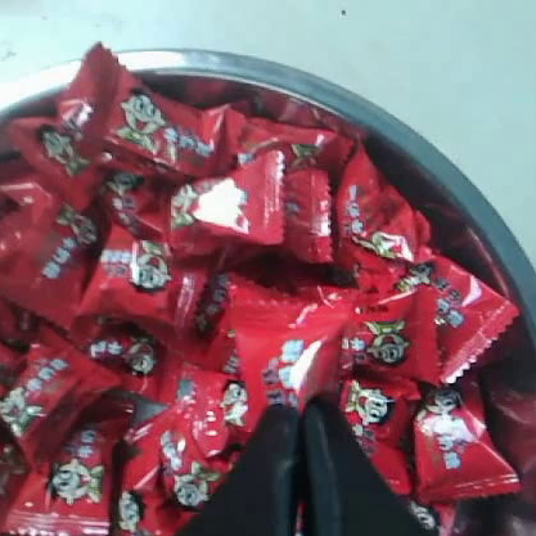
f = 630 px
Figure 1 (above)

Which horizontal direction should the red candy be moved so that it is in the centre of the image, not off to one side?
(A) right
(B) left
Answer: B
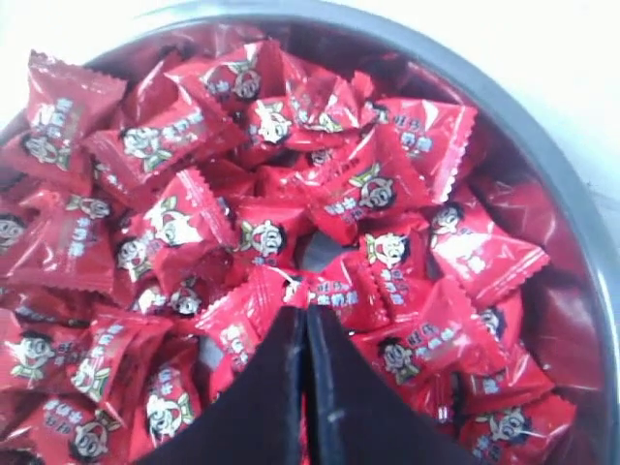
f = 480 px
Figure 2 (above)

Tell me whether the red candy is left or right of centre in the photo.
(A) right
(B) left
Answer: A
